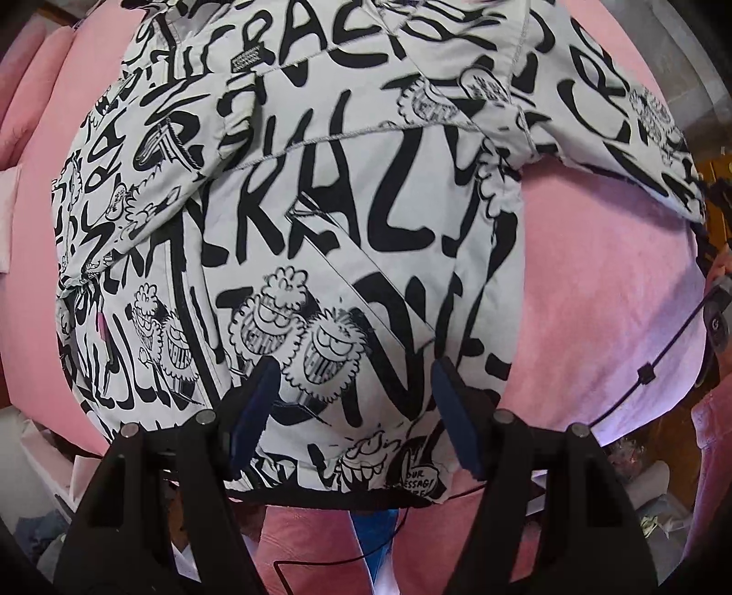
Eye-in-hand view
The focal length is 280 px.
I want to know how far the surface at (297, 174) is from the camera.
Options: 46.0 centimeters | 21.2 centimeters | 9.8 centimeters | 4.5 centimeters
21.2 centimeters
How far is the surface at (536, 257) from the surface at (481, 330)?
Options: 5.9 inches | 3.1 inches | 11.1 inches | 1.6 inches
3.1 inches
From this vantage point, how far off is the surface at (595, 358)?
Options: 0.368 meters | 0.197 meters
0.197 meters
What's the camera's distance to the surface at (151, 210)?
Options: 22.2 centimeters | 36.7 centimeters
22.2 centimeters
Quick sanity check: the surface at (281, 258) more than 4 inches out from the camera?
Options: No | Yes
Yes
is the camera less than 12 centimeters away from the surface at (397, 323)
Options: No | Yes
No
